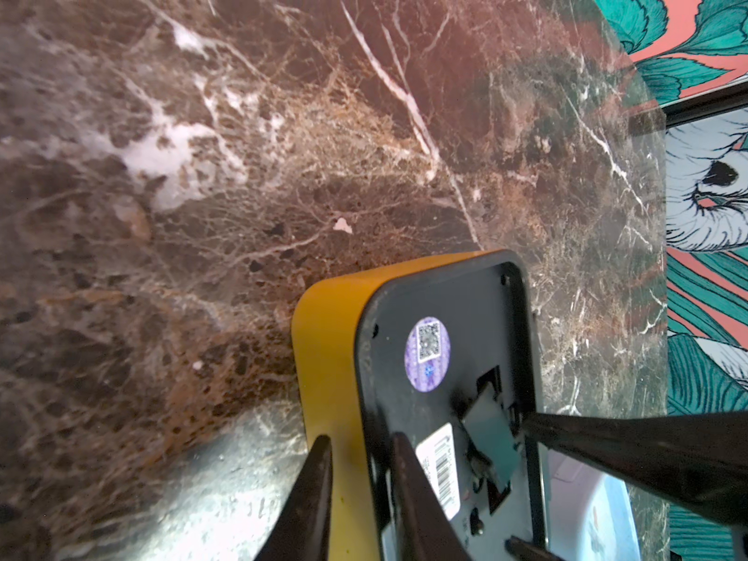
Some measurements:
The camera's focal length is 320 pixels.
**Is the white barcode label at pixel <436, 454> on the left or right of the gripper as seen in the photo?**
right

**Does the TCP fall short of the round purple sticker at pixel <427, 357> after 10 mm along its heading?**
yes

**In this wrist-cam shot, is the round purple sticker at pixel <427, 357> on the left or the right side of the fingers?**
right

